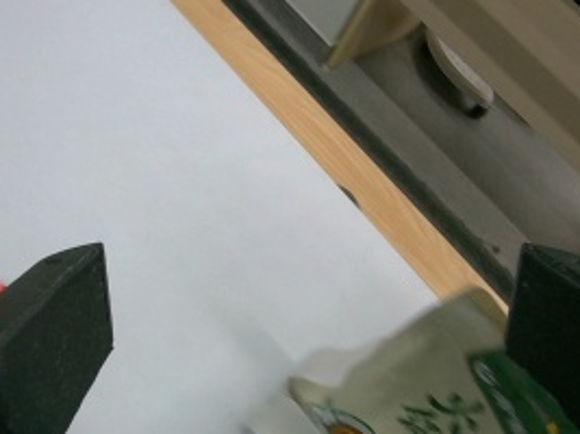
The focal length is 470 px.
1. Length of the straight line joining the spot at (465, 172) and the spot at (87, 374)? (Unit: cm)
167.8
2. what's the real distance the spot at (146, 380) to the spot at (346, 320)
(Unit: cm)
16.2
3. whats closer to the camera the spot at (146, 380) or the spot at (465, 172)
spot at (146, 380)
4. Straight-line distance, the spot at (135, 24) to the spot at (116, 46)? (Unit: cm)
4.2
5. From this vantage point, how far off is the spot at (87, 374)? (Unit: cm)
8.4
